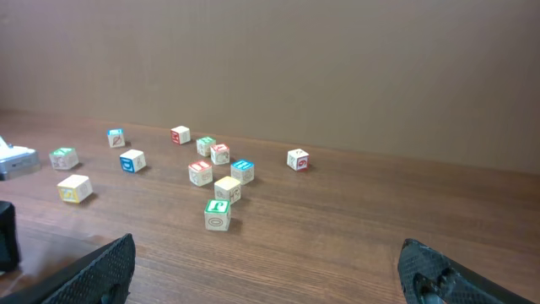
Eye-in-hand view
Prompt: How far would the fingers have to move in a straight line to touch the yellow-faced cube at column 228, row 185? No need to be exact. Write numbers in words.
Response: Thirty-three centimetres

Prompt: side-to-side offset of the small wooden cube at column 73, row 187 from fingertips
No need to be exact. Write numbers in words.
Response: Left twenty-nine centimetres

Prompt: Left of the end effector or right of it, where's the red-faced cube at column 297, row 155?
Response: Right

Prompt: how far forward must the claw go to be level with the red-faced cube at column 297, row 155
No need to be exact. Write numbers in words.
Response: Forty centimetres

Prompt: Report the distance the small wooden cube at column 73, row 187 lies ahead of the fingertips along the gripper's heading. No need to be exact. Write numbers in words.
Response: Twenty-seven centimetres

